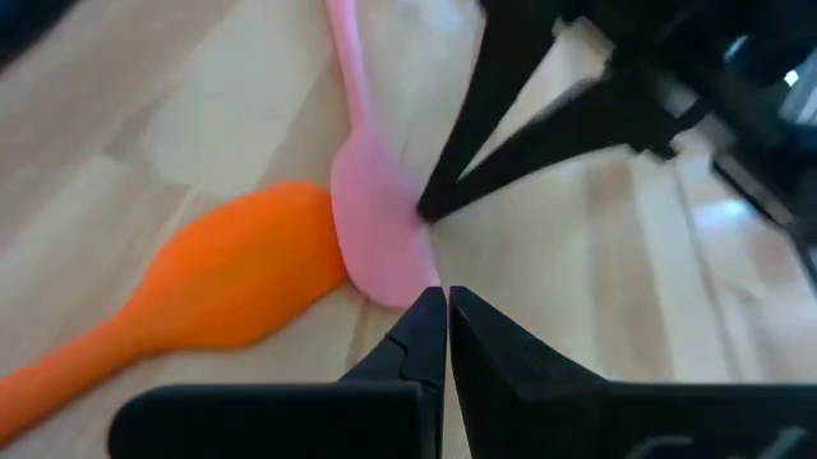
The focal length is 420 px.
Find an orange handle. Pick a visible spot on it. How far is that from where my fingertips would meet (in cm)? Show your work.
Where the fingertips would meet: at (449, 305), depth ≈ 11.0 cm
Orange handle: at (41, 386), depth ≈ 8.5 cm
Forward = object depth − fingertip depth = 8.5 − 11.0 = -2.5 cm
Right of the fingertips ≈ -8.7 cm
Down from the fingertips ≈ 1.3 cm
Total distance = √(forward² + right² + down²) = √((-2.5)² + (-8.7)² + 1.3²) = 9.1 cm
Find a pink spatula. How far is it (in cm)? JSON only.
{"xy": [378, 223], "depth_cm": 14.1}
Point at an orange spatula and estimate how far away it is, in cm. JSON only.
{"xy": [236, 274], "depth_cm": 11.2}
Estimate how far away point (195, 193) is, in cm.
12.3
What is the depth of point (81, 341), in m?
0.092
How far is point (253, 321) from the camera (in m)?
0.109
